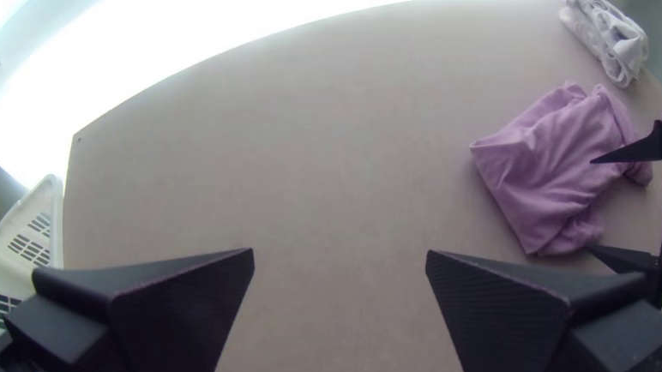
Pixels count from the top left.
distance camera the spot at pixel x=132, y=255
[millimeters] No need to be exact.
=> About 253 mm
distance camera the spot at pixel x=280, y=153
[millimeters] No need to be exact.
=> About 295 mm
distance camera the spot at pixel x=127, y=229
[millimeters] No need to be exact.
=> About 267 mm
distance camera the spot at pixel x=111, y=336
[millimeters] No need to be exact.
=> About 39 mm
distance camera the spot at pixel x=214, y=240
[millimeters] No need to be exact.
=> About 256 mm
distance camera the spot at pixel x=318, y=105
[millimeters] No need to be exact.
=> About 322 mm
